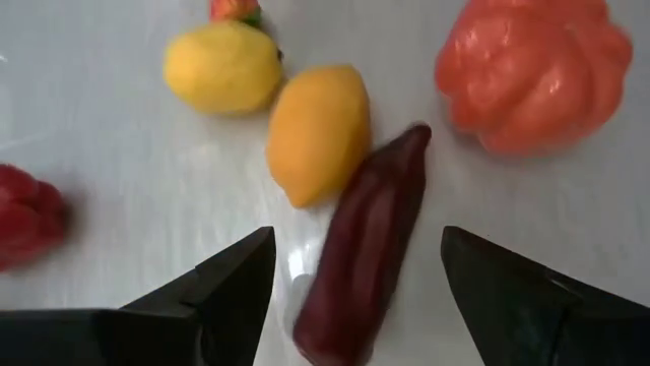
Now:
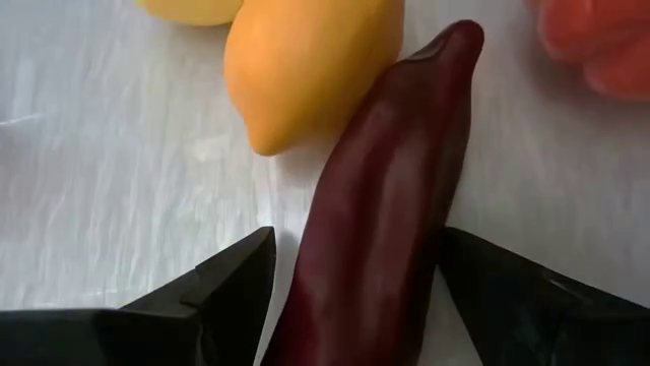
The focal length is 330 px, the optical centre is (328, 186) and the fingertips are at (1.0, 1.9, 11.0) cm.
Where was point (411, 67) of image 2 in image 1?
[387, 152]
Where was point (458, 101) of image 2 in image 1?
[416, 169]
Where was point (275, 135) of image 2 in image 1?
[306, 198]
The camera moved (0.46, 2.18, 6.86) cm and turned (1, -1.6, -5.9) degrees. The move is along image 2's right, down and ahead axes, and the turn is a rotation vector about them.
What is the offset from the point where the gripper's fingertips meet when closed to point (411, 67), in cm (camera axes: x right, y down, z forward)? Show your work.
In image 1: (387, 152)
Lens distortion: small
Without the rotation = (387, 152) rotated by (-1, 1.6, 5.9) degrees = (399, 164)
Disparity in y = 164 - 67 = 97 px
Pixels from centre = 164 - 186 = -22 px
Depth = (focal length * move down - pixels from centre * move ahead) / disparity = (330 * 2.18 - (-22) * 6.86) / 97 = (719.4 - (-150.92)) / 97 = 870.32 / 97 = 9.0 cm
Right of the camera = (x - centre x) * depth / focal length = (411 - 328) * 9.0 / 330 = 2.3 cm
Down from the camera = (y - centre y) * depth / focal length = (67 - 186) * 9.0 / 330 = -3.2 cm
Offset = (right, down, depth) - fingertips = (2.3, -3.2, 9.0) - (1.0, 1.9, 11.0) = (1.3, -5.1, -2.0) cm
Would the fingertips close on that exact spot? no
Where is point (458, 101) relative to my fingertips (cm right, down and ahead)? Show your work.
In image 1: (416, 169)
Lens distortion: small
Without the rotation = (416, 169) rotated by (-1, 1.6, 5.9) degrees = (427, 184)
Disparity in y = 184 - 101 = 83 px
Pixels from centre = 184 - 186 = -2 px
Depth = (focal length * move down - pixels from centre * move ahead) / disparity = (330 * 2.18 - (-2) * 6.86) / 83 = (719.4 - (-13.72)) / 83 = 733.12 / 83 = 8.8 cm
Right of the camera = (x - centre x) * depth / focal length = (458 - 328) * 8.8 / 330 = 3.5 cm
Down from the camera = (y - centre y) * depth / focal length = (101 - 186) * 8.8 / 330 = -2.3 cm
Offset = (right, down, depth) - fingertips = (3.5, -2.3, 8.8) - (1.0, 1.9, 11.0) = (2.5, -4.2, -2.2) cm
Would the fingertips close on that exact spot? no
